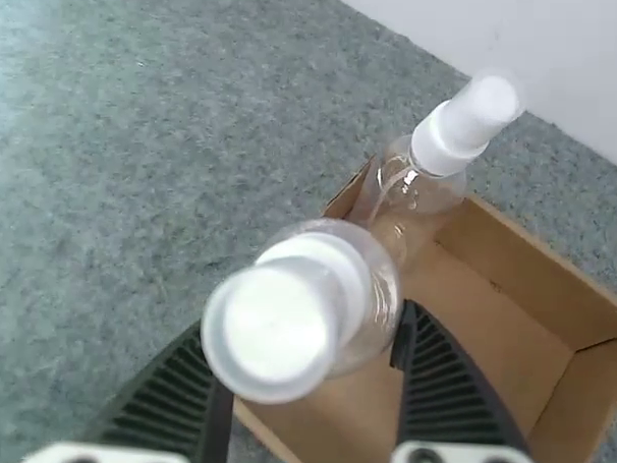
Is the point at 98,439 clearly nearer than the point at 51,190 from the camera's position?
Yes

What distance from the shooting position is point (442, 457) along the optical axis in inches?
3.12

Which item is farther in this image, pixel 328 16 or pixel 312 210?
pixel 328 16

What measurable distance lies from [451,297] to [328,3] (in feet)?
0.848

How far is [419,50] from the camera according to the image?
14.50 inches

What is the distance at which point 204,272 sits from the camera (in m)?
0.262

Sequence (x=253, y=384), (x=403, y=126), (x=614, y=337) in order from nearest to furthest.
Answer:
(x=253, y=384), (x=614, y=337), (x=403, y=126)

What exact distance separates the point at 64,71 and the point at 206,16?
110mm

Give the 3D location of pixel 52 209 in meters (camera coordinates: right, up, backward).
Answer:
(-0.147, 0.013, -0.266)

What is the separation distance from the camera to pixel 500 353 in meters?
0.267

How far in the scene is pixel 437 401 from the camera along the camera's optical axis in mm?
93

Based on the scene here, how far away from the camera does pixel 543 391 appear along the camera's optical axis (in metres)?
0.261

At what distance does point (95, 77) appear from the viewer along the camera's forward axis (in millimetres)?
312

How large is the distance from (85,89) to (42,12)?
0.268 ft

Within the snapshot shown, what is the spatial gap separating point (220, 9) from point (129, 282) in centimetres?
22.6

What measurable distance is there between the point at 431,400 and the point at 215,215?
20.6 cm

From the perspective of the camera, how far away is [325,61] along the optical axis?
34.6cm

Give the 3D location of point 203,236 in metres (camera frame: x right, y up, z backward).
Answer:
(-0.062, -0.003, -0.271)

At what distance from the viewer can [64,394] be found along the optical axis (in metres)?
0.226

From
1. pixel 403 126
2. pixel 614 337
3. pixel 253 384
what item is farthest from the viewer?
pixel 403 126

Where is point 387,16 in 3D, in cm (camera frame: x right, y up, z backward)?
(6.7, 18.2, -38.9)

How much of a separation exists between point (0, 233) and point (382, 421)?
0.764ft

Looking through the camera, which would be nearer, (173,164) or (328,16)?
(173,164)
